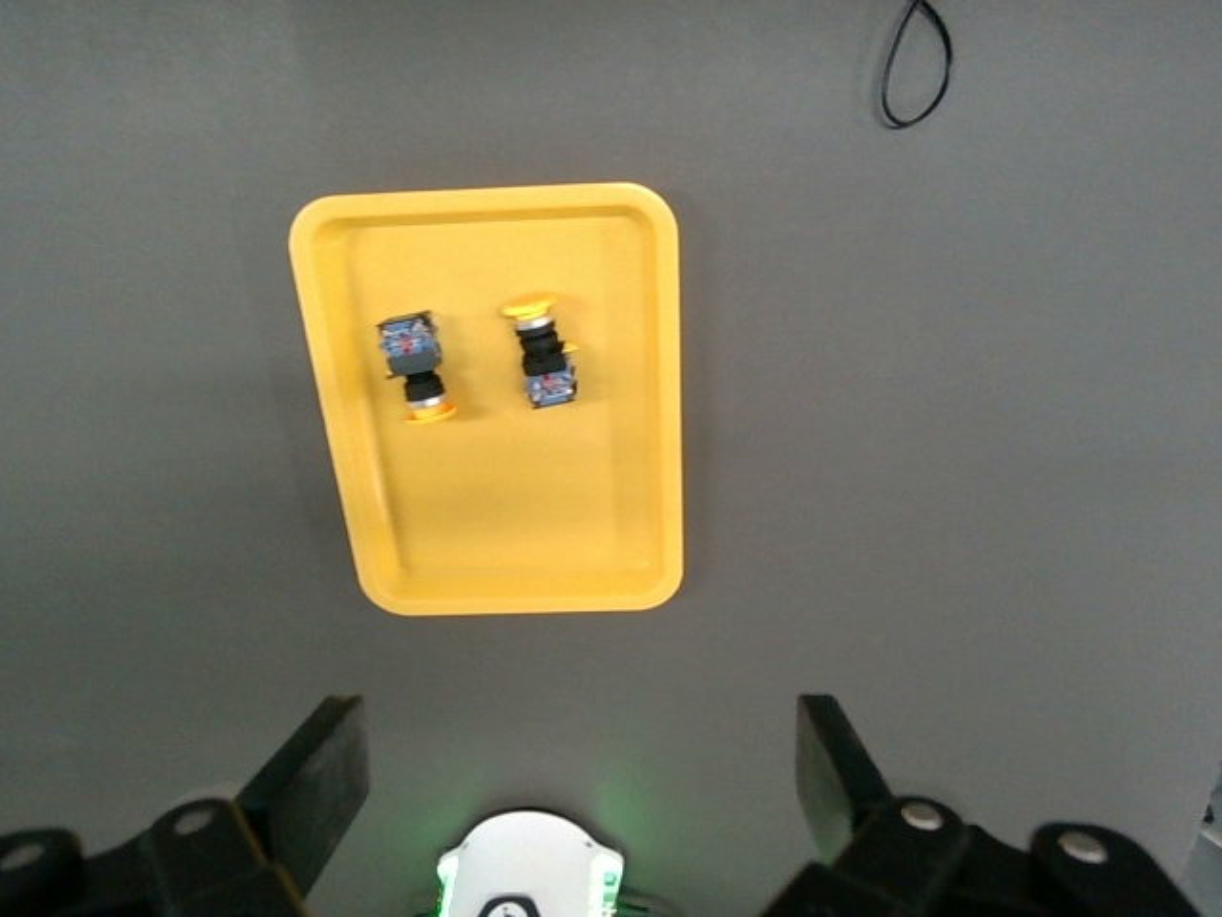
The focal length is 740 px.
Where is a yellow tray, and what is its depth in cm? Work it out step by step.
Position in the image: (499, 507)
Endpoints: (482, 189), (494, 611)
Size in pixels = √((494 − 482)² + (611 − 189)²) = 422 px
Real size ≈ 33.3 cm
Depth = focal length × real size / size in pixels = 740 × 33.3 / 422 = 58.4 cm
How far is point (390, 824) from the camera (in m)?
0.756
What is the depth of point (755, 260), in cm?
53.1
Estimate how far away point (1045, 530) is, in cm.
61.0
